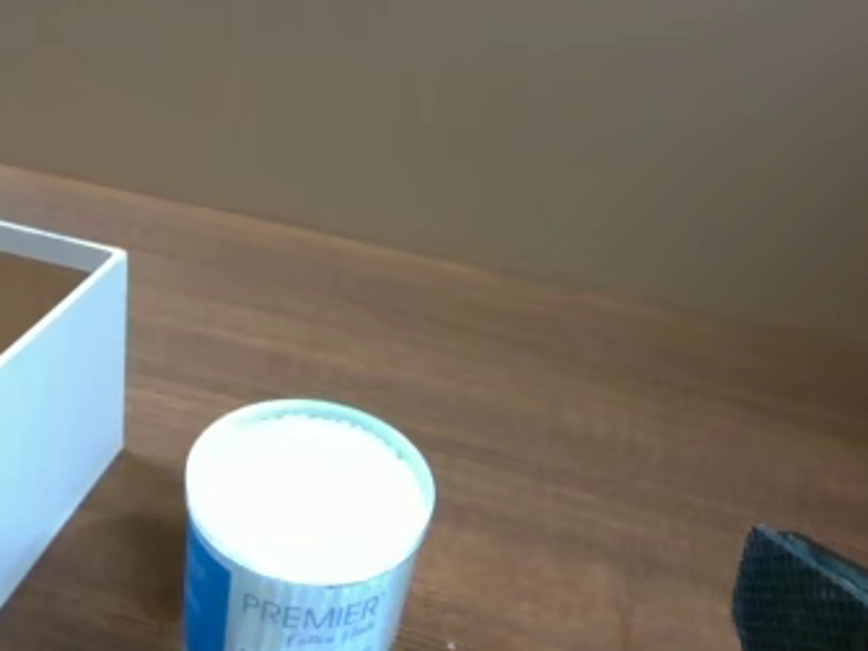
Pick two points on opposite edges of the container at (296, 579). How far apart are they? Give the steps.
Actual span ≈ 6.9 cm
Opposite edges: (188, 560), (413, 565)
Apparent span = √((413 - 188)² + (565 - 560)²) = 225 px
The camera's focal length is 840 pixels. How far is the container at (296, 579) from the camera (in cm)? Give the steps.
Distance = focal length × actual span / apparent span = 840 × 6.9 / 225 = 25.8 cm
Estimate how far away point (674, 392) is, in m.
0.502
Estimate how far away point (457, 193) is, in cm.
61.1
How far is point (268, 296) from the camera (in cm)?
54.0
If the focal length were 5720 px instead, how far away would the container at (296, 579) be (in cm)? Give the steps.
Distance = focal length × actual span / apparent span = 5720 × 6.9 / 225 = 175.4 cm
